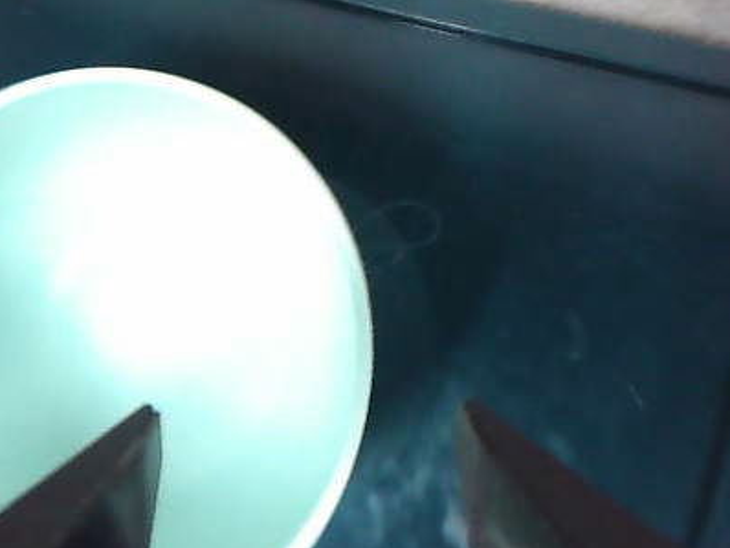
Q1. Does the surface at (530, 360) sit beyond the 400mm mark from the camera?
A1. no

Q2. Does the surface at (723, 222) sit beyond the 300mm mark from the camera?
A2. no

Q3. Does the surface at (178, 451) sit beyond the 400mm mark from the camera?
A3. no

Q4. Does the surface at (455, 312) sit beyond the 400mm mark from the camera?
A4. no

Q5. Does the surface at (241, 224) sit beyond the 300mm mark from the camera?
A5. no

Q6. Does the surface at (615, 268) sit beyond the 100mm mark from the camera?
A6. yes

